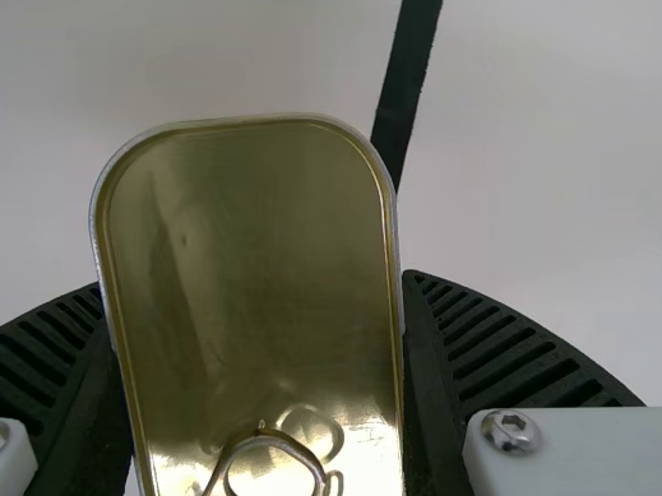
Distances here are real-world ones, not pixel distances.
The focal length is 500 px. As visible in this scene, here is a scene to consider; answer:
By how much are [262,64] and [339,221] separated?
0.160 metres

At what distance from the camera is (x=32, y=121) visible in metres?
0.212

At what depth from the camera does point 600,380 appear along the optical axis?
0.253 feet

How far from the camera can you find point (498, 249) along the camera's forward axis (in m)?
0.248

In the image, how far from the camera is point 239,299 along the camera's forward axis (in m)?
0.091

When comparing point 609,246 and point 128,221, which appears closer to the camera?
point 128,221

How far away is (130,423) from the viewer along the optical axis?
0.090 metres

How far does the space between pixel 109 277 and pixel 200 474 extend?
4.1cm

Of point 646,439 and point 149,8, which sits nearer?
point 646,439

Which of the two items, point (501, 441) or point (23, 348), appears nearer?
point (501, 441)

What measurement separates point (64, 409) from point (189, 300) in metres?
0.027

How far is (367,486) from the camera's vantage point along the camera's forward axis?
97 mm

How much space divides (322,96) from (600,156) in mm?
144

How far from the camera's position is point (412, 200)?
24.1 cm

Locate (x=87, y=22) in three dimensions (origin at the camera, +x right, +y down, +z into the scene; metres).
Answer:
(-0.107, -0.100, 0.215)

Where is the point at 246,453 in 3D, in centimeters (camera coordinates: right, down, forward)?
(-1.6, 3.8, 9.3)

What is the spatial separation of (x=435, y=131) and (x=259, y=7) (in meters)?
0.100

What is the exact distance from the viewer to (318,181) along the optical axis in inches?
3.62

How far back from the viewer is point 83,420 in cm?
7.3

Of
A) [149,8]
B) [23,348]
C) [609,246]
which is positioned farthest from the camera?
[609,246]

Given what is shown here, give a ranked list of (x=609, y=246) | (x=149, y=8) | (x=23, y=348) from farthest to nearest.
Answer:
(x=609, y=246)
(x=149, y=8)
(x=23, y=348)

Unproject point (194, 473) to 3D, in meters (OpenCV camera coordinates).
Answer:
(-0.026, 0.042, 0.092)
